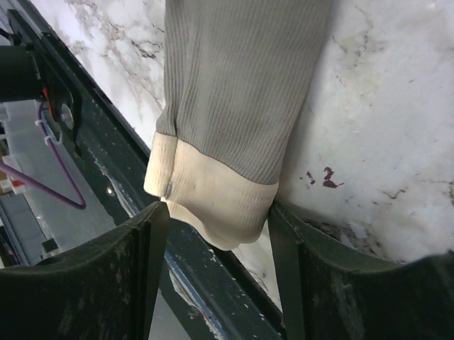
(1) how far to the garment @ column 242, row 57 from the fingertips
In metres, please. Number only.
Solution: 0.076
